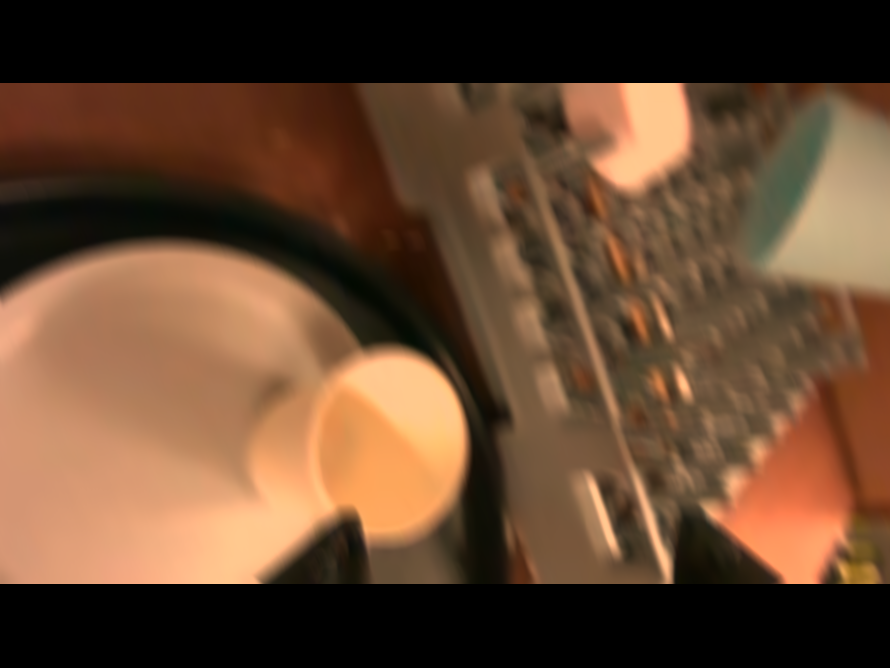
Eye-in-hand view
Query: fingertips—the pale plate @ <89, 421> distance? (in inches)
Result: 9.3 inches.
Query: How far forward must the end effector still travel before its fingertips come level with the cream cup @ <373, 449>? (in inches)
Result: 7.0 inches.
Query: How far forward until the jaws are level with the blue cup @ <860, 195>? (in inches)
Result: 6.4 inches.
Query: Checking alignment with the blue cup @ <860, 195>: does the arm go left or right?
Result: Right.
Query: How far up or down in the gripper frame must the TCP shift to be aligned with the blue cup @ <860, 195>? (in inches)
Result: Up 0.6 inches.
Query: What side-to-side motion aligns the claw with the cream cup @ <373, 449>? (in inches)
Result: Left 3.0 inches.
